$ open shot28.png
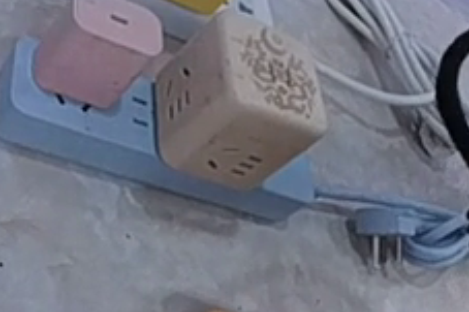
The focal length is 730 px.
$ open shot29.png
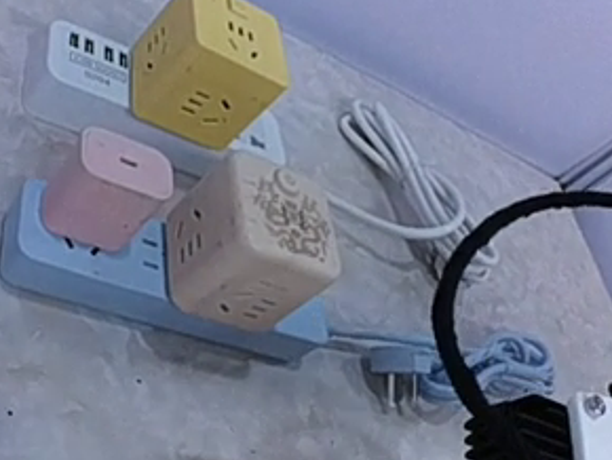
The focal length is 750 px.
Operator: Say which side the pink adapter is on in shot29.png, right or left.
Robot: left
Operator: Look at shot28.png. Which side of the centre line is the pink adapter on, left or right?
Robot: left
